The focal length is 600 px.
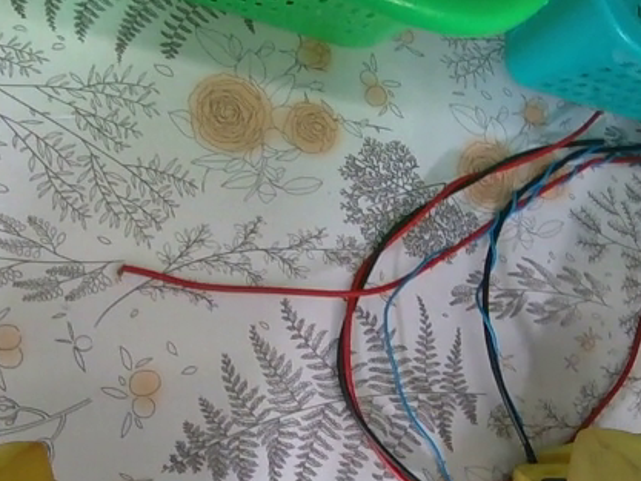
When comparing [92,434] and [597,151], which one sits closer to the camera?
[92,434]

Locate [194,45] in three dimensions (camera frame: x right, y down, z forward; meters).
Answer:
(-0.060, -0.093, 0.284)

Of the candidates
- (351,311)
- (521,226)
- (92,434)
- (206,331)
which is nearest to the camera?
(92,434)

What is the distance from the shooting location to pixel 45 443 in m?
0.232

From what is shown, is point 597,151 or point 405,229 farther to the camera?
point 597,151

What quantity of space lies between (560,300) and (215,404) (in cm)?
20.2

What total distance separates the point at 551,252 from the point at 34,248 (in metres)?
0.269

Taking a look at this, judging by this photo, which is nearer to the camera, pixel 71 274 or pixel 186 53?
pixel 71 274

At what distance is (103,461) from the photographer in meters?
0.239

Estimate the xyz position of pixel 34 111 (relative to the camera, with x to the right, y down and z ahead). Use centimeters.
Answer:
(-12.2, -5.5, 25.1)

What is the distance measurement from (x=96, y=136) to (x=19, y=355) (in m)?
0.098

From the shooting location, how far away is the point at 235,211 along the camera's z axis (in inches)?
10.95

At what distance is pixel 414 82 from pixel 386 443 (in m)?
0.189

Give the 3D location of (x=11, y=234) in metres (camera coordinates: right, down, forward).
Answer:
(-0.127, -0.002, 0.240)

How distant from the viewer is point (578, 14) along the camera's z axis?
266 mm

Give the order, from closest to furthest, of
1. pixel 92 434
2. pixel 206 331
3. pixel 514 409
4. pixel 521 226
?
pixel 92 434 → pixel 206 331 → pixel 514 409 → pixel 521 226

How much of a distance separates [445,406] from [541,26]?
0.643 ft

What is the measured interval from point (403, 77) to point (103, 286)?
0.189 metres

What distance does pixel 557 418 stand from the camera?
327 mm

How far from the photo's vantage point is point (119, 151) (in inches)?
10.32

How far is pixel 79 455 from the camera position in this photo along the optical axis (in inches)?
9.30

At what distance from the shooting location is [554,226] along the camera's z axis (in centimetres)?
34.8

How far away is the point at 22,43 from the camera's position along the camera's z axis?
0.254 m
